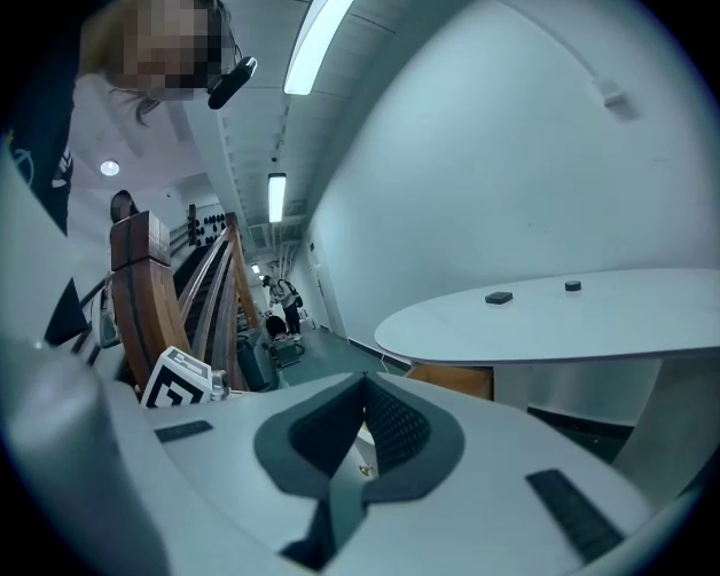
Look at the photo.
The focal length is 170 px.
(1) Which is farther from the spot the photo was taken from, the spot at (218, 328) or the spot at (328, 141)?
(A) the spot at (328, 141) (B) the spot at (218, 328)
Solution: A
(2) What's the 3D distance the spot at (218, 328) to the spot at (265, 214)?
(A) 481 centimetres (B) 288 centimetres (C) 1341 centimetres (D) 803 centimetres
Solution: B
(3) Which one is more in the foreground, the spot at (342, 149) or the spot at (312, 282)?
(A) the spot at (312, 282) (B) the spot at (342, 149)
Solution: B
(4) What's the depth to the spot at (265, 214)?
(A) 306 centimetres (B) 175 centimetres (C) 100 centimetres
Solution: A
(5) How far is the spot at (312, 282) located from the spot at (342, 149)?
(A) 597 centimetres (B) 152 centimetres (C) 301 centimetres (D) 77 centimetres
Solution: C
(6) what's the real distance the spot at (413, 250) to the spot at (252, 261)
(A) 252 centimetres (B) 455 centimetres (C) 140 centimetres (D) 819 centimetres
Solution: B
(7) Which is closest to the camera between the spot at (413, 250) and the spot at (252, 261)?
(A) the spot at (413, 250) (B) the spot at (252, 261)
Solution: A
